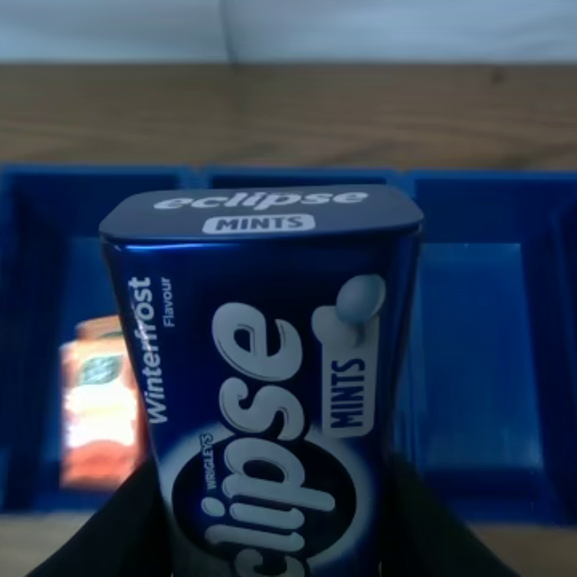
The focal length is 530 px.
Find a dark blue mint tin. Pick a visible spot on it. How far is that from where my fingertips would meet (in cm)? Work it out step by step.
Where the fingertips would meet: at (288, 455), depth ≈ 9.9 cm
Dark blue mint tin: at (257, 289), depth ≈ 5.9 cm
Forward = object depth - fingertip depth = 5.9 - 9.9 = -4.0 cm
Right of the fingertips ≈ -0.4 cm
Down from the fingertips ≈ -3.1 cm
Distance = sqrt(forward^2 + right^2 + down^2) = sqrt((-4.0)^2 + (-0.4)^2 + (-3.1)^2) = 5.1 cm
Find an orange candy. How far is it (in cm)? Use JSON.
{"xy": [95, 412], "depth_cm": 25.1}
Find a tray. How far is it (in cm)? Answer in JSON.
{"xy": [515, 191], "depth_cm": 26.5}
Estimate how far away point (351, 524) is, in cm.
6.8
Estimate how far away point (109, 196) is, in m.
0.271
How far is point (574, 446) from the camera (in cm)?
26.0
